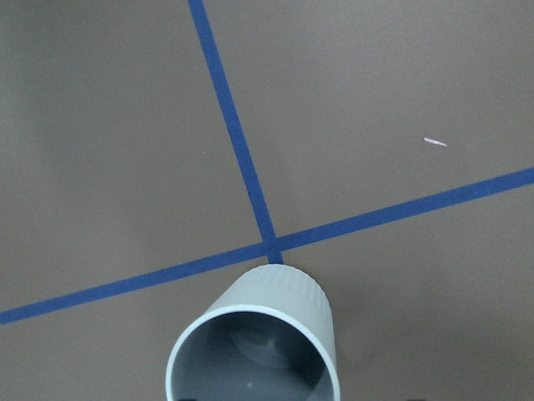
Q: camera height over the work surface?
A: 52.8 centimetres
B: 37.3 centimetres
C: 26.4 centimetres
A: C
